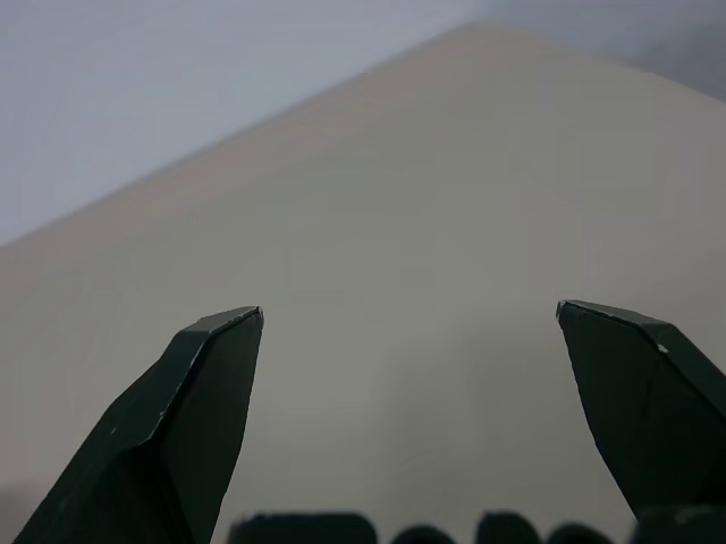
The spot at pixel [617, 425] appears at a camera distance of 7.9 centimetres.
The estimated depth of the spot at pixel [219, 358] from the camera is 7.6 centimetres.
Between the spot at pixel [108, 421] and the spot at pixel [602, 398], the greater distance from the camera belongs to the spot at pixel [602, 398].
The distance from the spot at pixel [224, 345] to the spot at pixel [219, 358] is 0.3 centimetres.
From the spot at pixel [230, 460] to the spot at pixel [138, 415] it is 2.6 centimetres.
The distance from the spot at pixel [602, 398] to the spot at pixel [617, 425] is 0.6 centimetres.
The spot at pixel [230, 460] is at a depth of 8.0 centimetres.
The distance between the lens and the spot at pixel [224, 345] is 7.8 centimetres.
